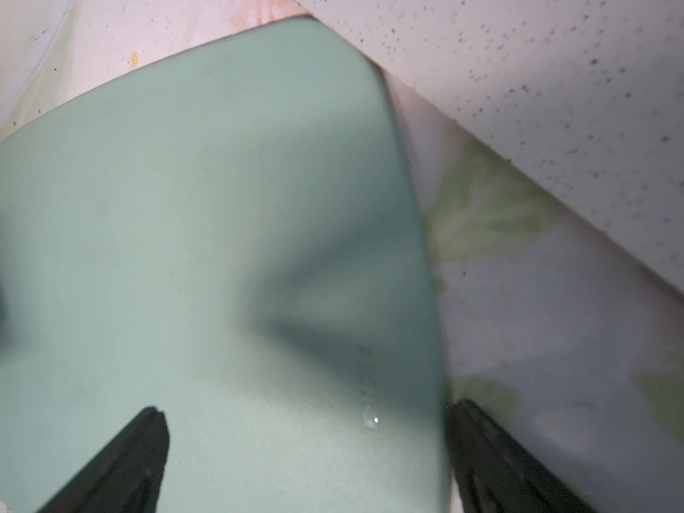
What's the fingertip-to-target distance if the target is the mint-green plastic cutting board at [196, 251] (mm)? Leave out the unit.
=> 74
